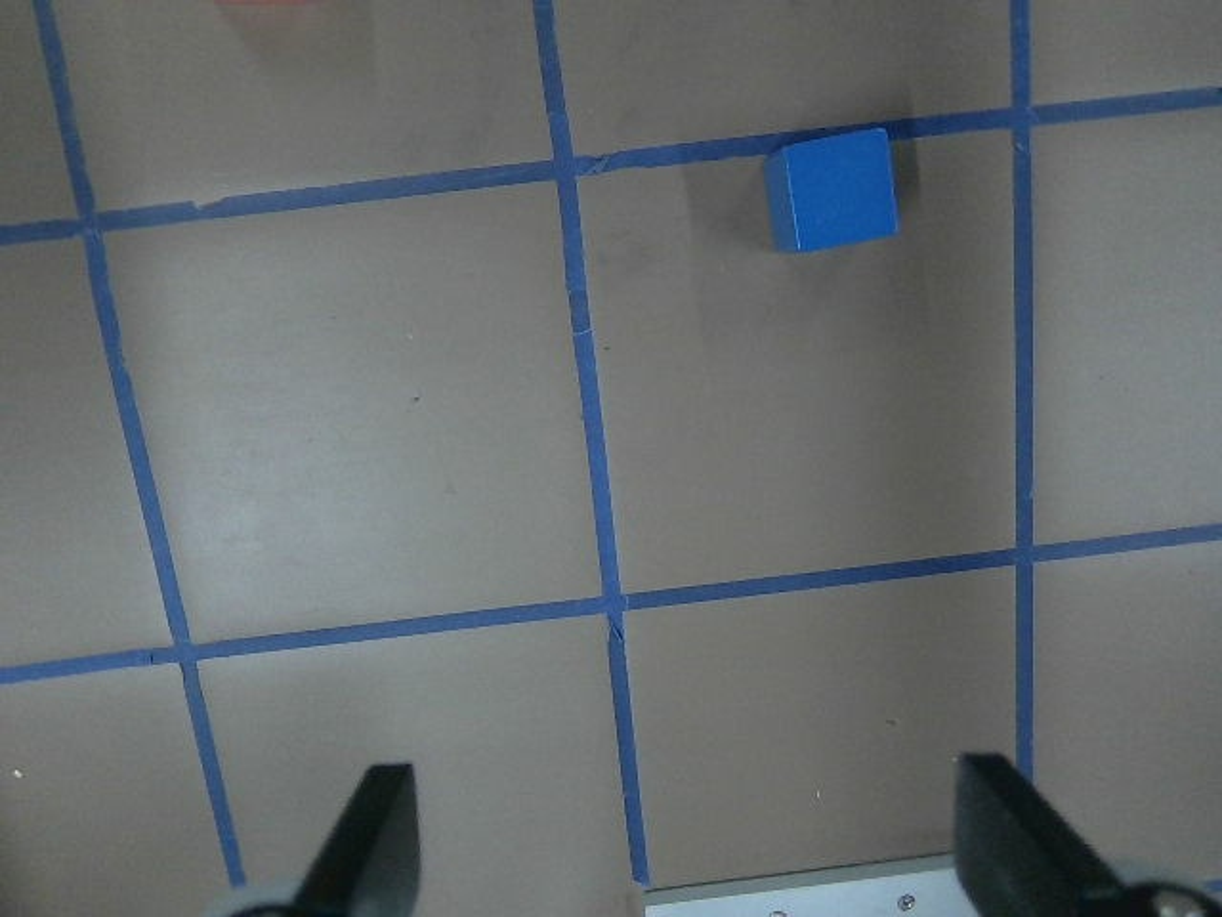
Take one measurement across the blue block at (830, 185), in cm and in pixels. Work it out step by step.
Actual size ~ 4.9 cm
Endpoints: (822, 140), (841, 245)
Size in the image = sqrt((841 - 822)**2 + (245 - 140)**2) = 107 px
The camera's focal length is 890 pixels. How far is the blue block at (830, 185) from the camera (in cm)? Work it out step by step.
Distance = focal length * actual size / size in the image = 890 * 4.9 / 107 = 40.8 cm
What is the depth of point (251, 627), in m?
0.505
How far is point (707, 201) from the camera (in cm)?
46.2
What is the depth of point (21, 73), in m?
0.437
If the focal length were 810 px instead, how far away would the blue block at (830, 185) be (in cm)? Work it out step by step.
Distance = focal length * actual size / size in the image = 810 * 4.9 / 107 = 37.1 cm
